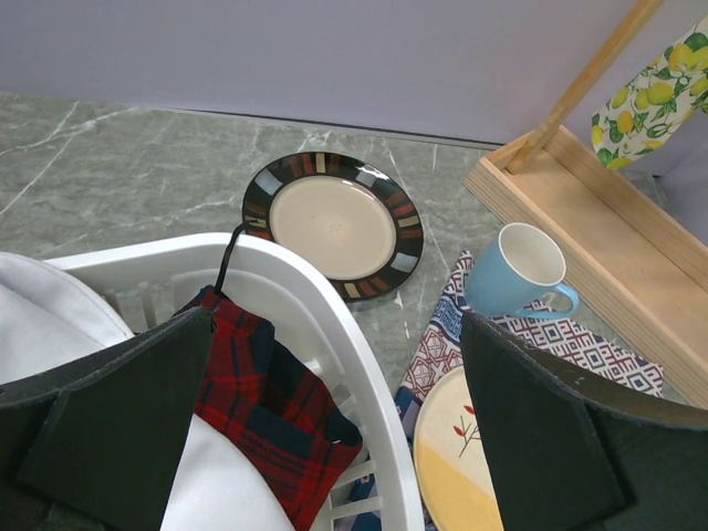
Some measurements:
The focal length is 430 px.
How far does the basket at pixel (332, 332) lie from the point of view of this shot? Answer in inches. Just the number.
12.3
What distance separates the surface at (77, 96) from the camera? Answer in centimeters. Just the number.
55.3
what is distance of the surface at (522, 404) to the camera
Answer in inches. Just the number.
3.7
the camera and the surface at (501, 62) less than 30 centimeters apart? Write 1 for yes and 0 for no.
0
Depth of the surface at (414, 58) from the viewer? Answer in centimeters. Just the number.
59.9
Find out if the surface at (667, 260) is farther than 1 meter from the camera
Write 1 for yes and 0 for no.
0
